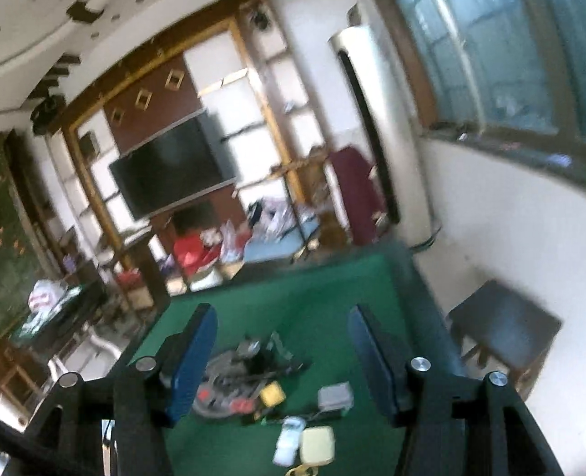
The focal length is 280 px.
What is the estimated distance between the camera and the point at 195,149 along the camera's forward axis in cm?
218.6

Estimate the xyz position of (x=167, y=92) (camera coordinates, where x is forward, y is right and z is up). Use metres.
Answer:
(2.076, -1.105, 1.304)

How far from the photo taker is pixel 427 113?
167.8cm

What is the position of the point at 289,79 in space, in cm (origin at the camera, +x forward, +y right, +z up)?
(199.3, -2.1, 126.2)

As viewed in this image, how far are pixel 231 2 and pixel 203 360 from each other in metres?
2.554

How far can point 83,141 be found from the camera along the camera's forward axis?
226.7cm

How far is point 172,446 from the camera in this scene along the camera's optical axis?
1.319ft

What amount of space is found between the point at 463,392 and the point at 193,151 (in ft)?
7.986

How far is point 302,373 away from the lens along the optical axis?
0.514 meters

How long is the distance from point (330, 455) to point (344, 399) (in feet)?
0.320

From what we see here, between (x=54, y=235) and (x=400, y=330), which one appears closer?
(x=400, y=330)

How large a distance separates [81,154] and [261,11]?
2.325m

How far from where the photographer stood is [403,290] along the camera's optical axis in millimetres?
620

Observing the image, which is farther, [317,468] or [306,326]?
[306,326]

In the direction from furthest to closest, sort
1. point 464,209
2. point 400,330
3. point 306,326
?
point 464,209, point 306,326, point 400,330

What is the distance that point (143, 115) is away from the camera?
2.167 meters

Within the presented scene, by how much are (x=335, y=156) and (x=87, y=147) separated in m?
2.662

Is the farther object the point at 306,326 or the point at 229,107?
the point at 229,107

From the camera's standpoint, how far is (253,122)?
2.168 meters

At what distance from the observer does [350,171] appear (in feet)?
4.196

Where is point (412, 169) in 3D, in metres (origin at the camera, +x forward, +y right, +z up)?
(1.836, 0.856, 0.487)

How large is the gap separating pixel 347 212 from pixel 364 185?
16.7cm

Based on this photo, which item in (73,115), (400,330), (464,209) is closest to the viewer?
(400,330)
